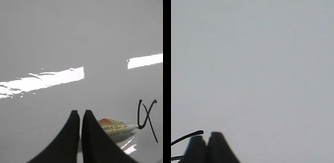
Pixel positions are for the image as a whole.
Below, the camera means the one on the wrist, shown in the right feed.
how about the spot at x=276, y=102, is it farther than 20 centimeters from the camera yes
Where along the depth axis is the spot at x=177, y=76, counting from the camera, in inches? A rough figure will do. 15 inches from the camera.
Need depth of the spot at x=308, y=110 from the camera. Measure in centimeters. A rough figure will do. The spot at x=308, y=110 sits about 32 centimeters away.
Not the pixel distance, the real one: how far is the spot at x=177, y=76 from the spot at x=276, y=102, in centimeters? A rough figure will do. Roughly 14 centimeters.
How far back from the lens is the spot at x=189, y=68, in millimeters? Close to 393 millimeters.
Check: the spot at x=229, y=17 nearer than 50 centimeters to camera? yes
